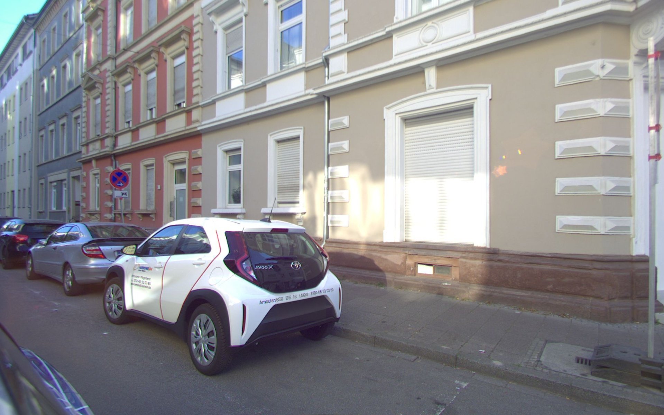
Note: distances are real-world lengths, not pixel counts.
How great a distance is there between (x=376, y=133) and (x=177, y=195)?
8983mm

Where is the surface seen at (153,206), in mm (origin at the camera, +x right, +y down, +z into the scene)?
(-6863, 14, 13631)

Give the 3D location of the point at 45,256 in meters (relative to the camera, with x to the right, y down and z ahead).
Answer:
(-6.15, 1.07, 7.55)

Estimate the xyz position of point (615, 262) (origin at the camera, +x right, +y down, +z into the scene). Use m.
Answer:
(3.93, 0.74, 4.70)

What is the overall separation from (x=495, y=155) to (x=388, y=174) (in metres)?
1.96

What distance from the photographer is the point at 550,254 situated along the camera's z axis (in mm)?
5080

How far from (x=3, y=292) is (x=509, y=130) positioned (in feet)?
32.2

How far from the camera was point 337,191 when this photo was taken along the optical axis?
7.66m

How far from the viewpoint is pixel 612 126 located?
189 inches

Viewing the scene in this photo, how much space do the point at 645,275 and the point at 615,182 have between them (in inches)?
49.9

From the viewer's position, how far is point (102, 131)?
1676cm

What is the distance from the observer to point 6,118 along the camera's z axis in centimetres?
3195

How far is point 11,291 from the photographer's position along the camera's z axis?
697 centimetres

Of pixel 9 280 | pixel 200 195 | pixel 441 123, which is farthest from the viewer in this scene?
pixel 200 195

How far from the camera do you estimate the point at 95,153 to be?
55.4 feet

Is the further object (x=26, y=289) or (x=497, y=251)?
(x=26, y=289)

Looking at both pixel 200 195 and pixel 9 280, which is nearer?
pixel 9 280

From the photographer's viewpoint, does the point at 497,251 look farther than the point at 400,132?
No

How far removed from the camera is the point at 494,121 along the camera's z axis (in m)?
5.68

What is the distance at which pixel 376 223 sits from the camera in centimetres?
706

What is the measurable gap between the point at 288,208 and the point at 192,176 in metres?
4.94

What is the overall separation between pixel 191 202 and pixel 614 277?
11012 millimetres

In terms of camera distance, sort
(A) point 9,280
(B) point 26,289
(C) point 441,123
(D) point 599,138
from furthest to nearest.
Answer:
(A) point 9,280
(B) point 26,289
(C) point 441,123
(D) point 599,138
